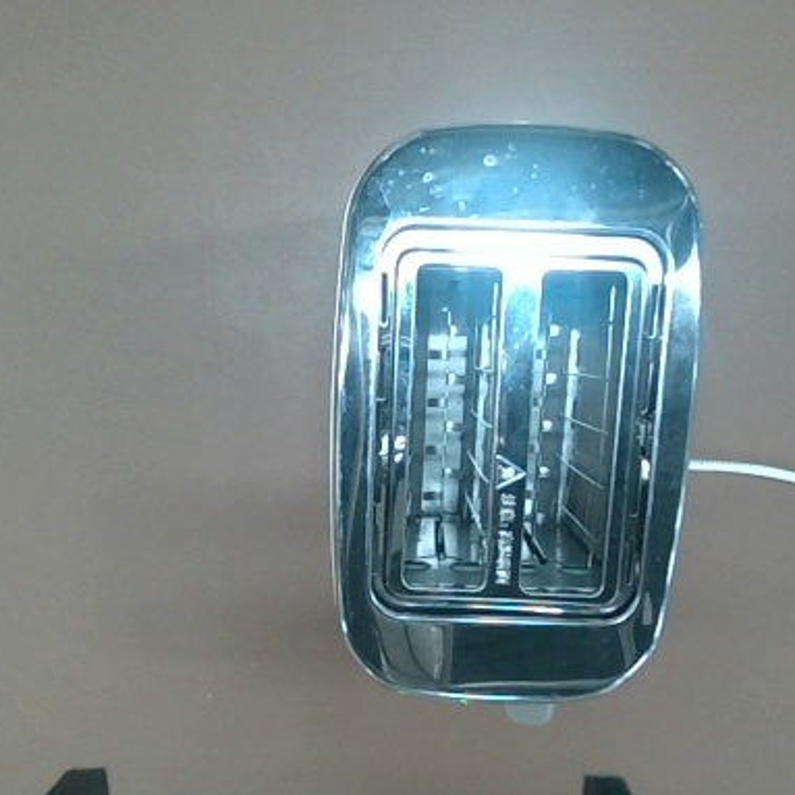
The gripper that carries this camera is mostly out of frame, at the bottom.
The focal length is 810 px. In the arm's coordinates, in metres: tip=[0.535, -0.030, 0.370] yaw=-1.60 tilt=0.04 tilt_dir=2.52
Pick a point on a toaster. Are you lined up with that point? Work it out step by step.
Toaster: pixel (515, 501)
Where the gripper would land: (388, 568)
Gap right in the picture ~ 0.056 m
Gap up in the picture ~ 0.031 m
Picture right, in the arm's axes = (cos(yaw), sin(yaw)) = (cos(-1.60), sin(-1.60)) = (-0.029, -1.000)
Picture up, in the arm's axes = (-sin(yaw), cos(yaw)) = (1.000, -0.029)
Move = gap right * picture right + gap up * picture up = 0.056 * (-0.029, -1.000) + 0.031 * (1.000, -0.029) = (0.029, -0.057) m
Target = tip + move = (0.535, -0.030) + (0.029, -0.057) = (0.564, -0.087) m
Distance to move = sqrt(0.029**2 + (-0.057)**2) = 0.064 m
Lined up (within 0.02 m)? 0.064 >= 0.02, so no
